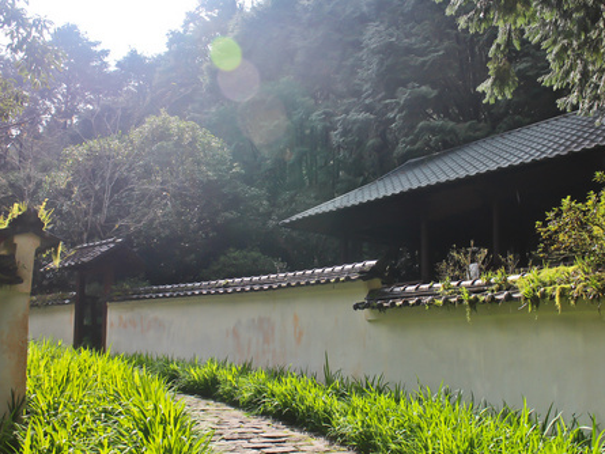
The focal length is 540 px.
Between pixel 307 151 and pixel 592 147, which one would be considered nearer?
pixel 592 147

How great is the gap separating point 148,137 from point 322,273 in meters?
12.3

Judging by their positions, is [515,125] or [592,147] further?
[515,125]

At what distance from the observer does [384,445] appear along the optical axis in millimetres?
4234

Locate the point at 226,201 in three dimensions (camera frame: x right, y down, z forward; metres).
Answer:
(-2.63, -0.86, 19.18)

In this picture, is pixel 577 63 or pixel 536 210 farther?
pixel 536 210

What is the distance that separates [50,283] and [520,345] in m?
14.6

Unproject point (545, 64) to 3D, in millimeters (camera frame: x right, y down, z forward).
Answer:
(7494, -4995, 16544)

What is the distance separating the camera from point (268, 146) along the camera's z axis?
2312 cm

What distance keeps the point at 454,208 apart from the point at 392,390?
19.0 ft

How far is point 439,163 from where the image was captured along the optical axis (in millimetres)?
12432

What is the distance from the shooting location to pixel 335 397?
5.74 metres

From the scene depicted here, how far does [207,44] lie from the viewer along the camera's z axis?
3153 cm

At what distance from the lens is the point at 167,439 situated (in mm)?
3679

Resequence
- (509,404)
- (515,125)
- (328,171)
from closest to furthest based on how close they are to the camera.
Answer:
1. (509,404)
2. (515,125)
3. (328,171)

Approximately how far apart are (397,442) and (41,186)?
56.9 ft

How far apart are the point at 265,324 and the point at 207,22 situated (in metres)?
28.5

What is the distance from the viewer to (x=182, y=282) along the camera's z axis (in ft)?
58.7

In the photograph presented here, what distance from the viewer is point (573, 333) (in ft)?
14.6

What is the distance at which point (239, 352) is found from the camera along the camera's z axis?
9.06m

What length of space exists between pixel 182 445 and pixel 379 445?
1544 mm

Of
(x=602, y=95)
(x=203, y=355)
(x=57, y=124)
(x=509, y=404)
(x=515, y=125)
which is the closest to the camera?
(x=509, y=404)

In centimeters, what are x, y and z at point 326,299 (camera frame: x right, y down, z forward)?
(35, 102, 757)
